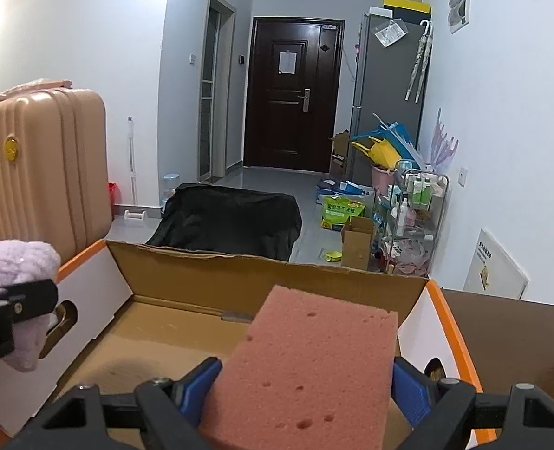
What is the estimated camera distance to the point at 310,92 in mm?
4342

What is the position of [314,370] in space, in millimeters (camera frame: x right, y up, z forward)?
(14, -56, 124)

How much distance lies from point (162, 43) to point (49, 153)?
2.462 meters

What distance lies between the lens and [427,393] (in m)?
0.089

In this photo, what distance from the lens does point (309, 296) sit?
0.552ft

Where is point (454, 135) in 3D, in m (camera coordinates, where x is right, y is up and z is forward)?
(0.953, 0.528, 1.683)

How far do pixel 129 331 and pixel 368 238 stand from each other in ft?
5.811

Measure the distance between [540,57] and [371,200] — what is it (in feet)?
5.900

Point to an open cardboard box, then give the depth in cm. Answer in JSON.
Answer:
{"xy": [259, 272], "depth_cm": 31.3}

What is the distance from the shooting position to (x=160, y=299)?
13.58 inches

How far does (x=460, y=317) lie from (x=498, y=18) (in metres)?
1.450

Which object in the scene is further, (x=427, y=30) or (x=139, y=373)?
(x=427, y=30)

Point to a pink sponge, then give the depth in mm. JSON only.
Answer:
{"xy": [310, 375], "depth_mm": 122}

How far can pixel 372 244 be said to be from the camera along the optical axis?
1.975m

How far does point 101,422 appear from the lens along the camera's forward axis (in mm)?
62

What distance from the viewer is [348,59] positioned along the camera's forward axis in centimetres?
407.9

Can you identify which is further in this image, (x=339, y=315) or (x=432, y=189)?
(x=432, y=189)

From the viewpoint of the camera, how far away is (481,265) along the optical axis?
3.734 ft

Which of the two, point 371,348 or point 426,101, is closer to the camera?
point 371,348
